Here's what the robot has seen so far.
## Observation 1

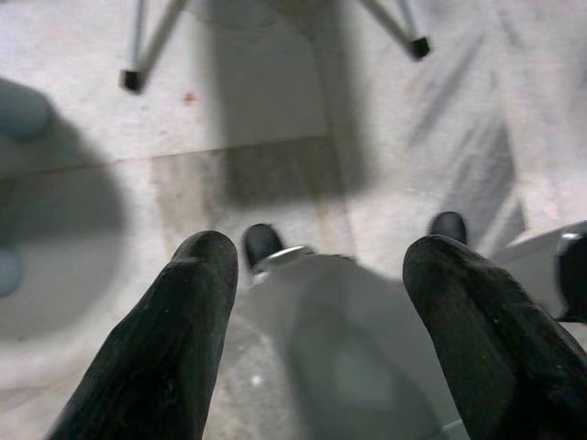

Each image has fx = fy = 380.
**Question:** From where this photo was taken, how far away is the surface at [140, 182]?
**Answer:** 0.606 metres

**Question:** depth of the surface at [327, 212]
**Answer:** 0.657 metres

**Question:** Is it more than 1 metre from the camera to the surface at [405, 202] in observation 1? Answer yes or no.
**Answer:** No

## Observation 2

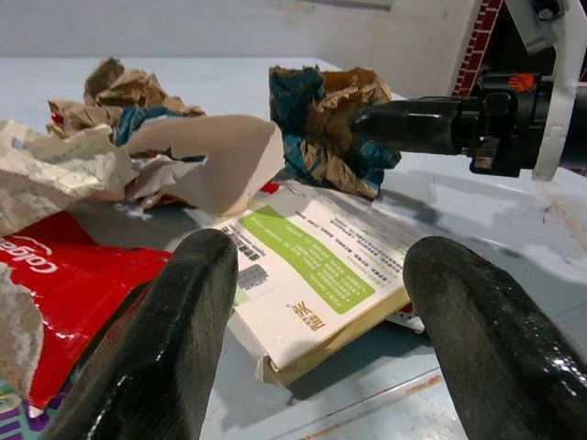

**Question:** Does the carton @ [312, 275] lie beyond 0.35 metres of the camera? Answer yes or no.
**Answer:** No

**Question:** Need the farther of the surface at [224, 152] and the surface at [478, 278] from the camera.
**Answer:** The surface at [224, 152]

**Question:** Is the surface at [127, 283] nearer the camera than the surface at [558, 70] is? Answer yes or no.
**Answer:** Yes

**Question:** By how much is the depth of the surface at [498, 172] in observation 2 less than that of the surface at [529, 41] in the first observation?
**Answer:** 0.466 metres

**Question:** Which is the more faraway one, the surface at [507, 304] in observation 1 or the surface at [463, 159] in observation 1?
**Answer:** The surface at [463, 159] in observation 1

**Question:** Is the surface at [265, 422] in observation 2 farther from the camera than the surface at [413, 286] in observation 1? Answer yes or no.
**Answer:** Yes

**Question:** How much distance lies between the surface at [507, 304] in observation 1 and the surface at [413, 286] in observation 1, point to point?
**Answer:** 0.036 metres

